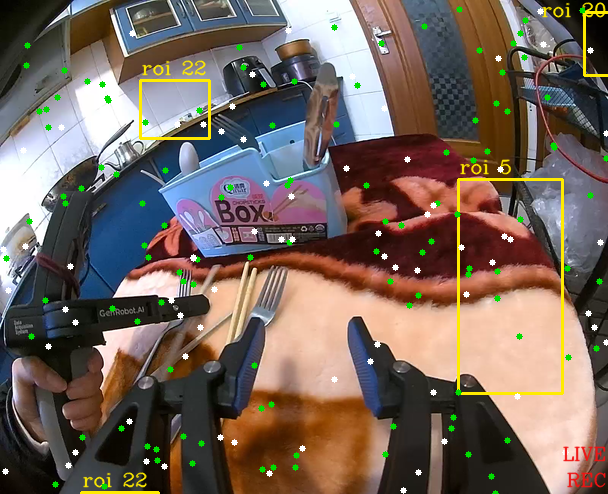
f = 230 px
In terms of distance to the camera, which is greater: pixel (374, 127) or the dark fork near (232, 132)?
pixel (374, 127)
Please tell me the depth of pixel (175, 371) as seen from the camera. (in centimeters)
15.8
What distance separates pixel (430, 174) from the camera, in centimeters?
24.8
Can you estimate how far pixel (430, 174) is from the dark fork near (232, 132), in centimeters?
23.4
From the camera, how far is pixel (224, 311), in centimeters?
19.3
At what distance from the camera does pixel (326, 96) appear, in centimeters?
12.4
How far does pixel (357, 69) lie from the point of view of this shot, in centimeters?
103.2
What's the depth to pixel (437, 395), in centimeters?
6.0
